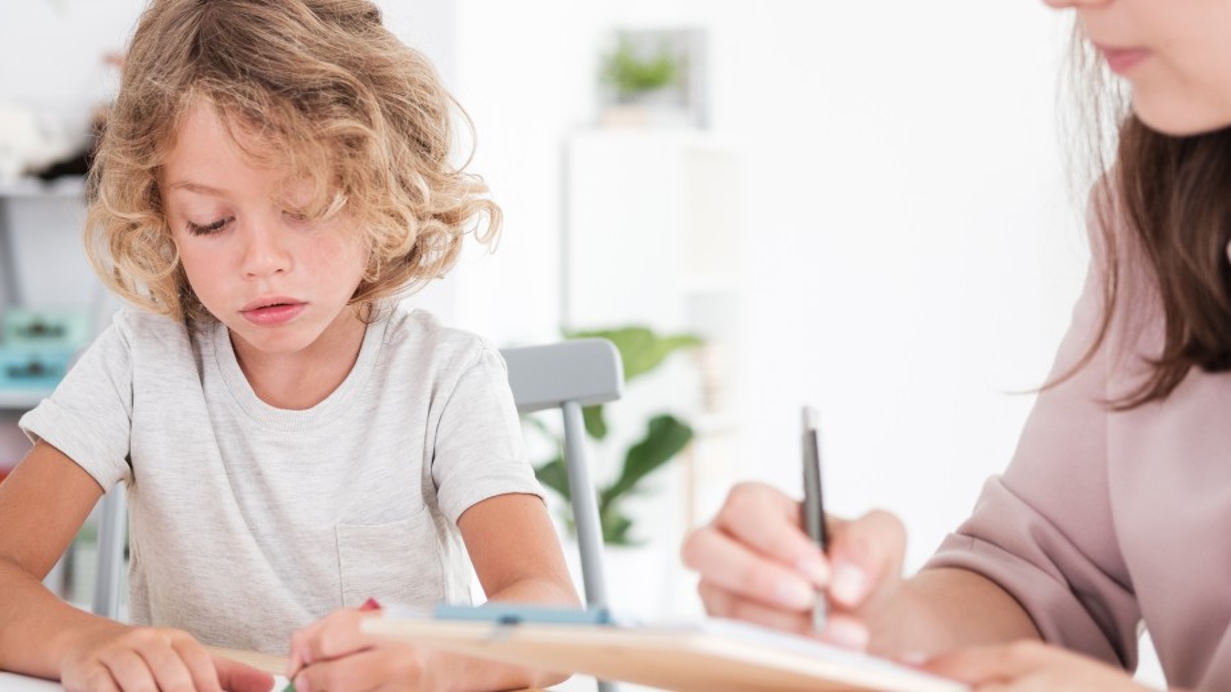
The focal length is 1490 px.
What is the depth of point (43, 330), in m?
3.387
